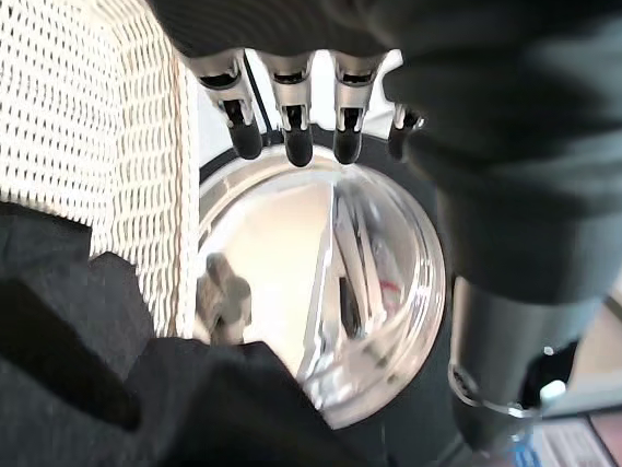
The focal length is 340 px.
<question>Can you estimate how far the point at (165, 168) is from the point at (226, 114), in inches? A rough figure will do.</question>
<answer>7 inches</answer>
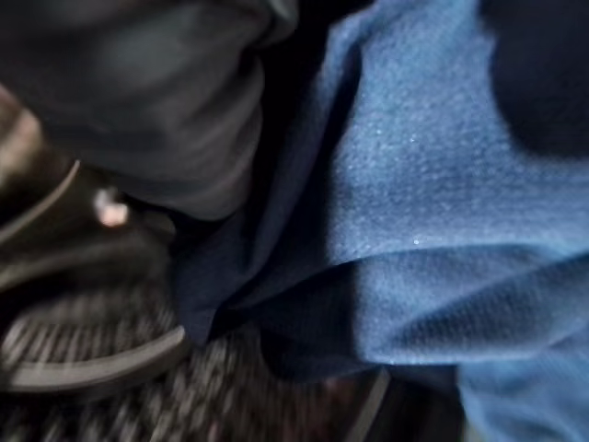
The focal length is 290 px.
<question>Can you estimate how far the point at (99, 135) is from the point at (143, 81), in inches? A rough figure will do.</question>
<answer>1 inch</answer>
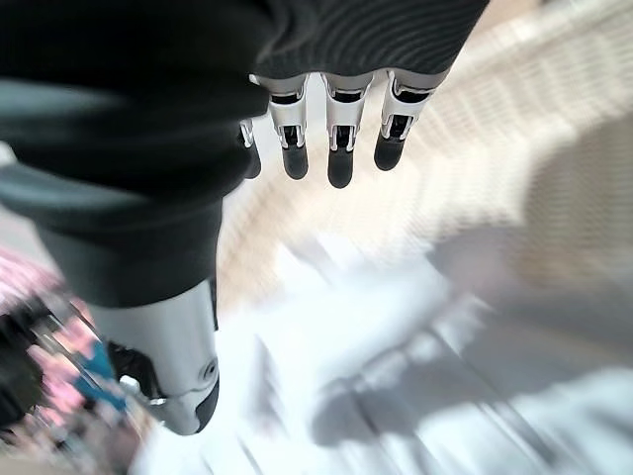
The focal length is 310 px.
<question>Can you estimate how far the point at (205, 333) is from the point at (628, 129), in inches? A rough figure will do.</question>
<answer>10 inches</answer>
